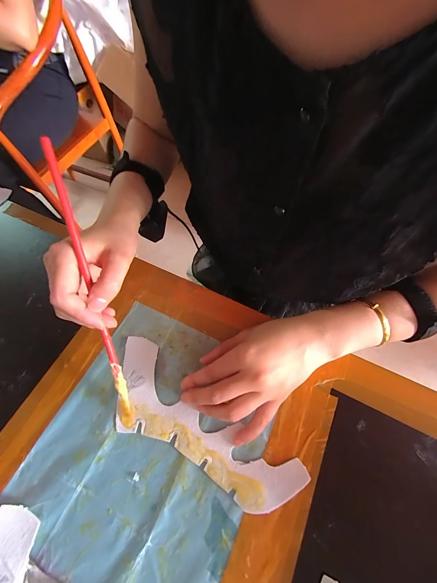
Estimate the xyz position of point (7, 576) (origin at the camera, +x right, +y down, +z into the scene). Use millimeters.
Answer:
(-171, 231, 201)

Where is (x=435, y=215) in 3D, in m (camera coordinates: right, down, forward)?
(0.146, -0.051, 0.166)

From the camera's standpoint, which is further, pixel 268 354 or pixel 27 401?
pixel 27 401

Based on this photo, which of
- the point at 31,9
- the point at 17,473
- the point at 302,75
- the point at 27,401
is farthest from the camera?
the point at 31,9

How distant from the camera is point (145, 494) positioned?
0.746ft

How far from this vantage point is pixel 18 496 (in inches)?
9.07

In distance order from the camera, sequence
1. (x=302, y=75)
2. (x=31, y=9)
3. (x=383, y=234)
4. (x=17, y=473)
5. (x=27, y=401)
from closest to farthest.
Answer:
(x=302, y=75)
(x=383, y=234)
(x=17, y=473)
(x=27, y=401)
(x=31, y=9)

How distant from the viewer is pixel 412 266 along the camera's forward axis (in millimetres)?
201

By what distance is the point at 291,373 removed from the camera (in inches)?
9.28

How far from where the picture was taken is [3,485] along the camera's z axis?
23.5 centimetres

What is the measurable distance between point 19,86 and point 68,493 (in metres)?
1.017

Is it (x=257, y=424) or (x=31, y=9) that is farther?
(x=31, y=9)

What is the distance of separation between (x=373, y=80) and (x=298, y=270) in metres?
0.151

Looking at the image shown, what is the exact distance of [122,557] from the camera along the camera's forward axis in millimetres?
208

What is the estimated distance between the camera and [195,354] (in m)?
0.281

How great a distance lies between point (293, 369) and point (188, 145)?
0.235 m

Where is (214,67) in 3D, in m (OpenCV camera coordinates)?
(-0.003, -0.149, 0.165)

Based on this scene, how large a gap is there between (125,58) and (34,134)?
0.716 m

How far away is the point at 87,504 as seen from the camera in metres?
0.225

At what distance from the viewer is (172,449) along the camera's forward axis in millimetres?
242

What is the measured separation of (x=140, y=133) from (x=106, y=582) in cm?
47.4

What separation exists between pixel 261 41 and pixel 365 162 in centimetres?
9.3

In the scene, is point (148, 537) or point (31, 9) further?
point (31, 9)
